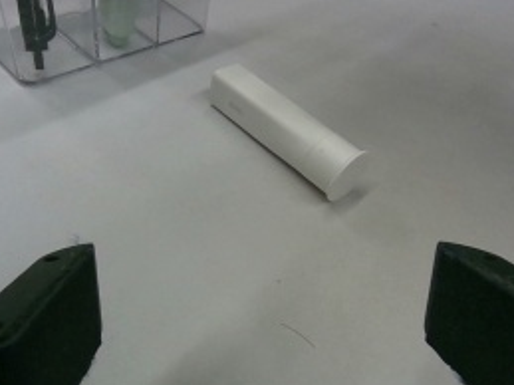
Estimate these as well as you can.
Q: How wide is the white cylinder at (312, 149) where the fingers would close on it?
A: 2.3 cm
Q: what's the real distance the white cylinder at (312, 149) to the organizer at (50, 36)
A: 13.9 cm
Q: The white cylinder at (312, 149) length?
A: 9.2 cm
